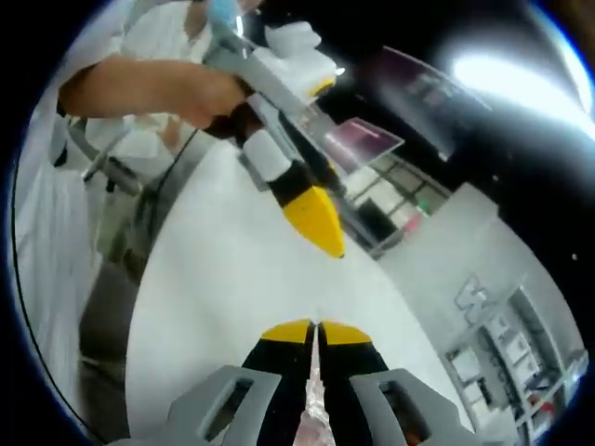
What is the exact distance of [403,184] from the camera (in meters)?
3.807

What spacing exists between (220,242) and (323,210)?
0.364 ft

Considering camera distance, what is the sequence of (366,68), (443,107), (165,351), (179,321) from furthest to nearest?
(366,68), (443,107), (179,321), (165,351)

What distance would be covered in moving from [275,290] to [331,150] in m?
0.660

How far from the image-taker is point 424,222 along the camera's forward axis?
2.657m

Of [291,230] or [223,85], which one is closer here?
[223,85]

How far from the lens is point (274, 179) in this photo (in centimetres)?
12.4

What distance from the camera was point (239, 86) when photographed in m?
0.117

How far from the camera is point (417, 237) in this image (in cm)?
261.1

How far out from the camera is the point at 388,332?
0.390 meters

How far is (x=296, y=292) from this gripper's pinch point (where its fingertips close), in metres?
0.100

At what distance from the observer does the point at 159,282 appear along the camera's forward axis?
0.314 feet

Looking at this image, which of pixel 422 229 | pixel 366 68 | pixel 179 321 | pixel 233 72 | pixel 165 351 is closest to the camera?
pixel 165 351

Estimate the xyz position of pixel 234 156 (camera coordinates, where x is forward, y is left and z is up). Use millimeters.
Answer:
(382, 161, 160)

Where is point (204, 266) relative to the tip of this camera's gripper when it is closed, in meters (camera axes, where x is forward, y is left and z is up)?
(0.012, 0.095, 0.027)

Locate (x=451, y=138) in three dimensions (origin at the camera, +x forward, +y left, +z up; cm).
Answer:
(47.3, -46.4, 30.2)

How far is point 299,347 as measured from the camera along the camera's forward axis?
0.078 m

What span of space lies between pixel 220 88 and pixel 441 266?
280.0 cm

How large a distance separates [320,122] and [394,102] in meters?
4.924

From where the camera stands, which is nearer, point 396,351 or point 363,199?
point 396,351

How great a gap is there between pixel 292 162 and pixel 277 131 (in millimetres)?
27

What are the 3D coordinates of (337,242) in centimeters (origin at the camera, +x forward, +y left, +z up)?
(12.8, -1.8, -0.7)

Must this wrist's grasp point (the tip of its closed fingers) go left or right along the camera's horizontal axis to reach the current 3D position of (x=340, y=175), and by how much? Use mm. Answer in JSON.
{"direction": "right", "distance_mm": 88}

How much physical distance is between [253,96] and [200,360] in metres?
0.181

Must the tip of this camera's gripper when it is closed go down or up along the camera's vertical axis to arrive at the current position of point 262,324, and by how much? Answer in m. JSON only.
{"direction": "down", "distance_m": 0.022}

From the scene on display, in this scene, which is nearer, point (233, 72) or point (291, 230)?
point (233, 72)

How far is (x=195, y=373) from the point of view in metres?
0.074
